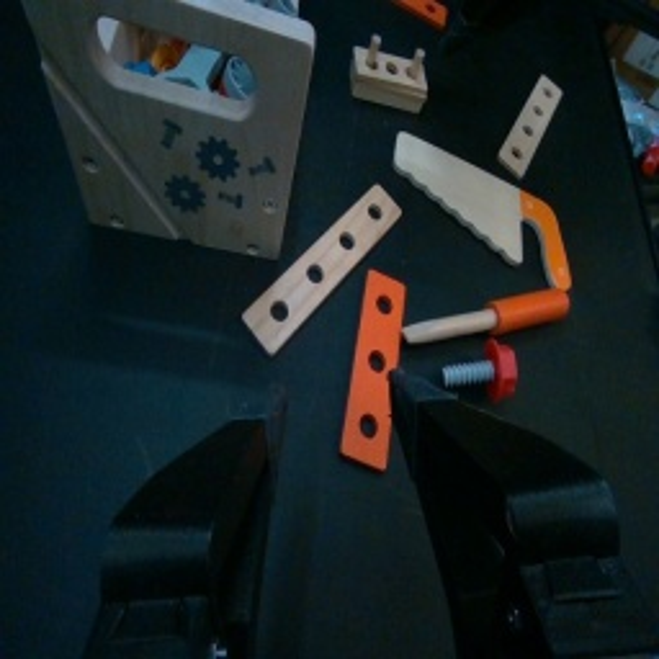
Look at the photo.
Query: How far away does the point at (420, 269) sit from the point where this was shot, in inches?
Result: I'd estimate 11.5 inches.
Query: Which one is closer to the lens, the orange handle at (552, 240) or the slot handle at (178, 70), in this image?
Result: The slot handle.
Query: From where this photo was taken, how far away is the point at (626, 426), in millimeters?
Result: Its depth is about 290 millimeters.
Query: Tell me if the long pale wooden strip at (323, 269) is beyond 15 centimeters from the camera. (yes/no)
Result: yes
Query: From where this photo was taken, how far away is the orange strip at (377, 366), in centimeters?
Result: The camera is 25.4 centimeters from the orange strip at (377, 366).
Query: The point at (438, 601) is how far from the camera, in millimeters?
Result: About 218 millimeters from the camera.
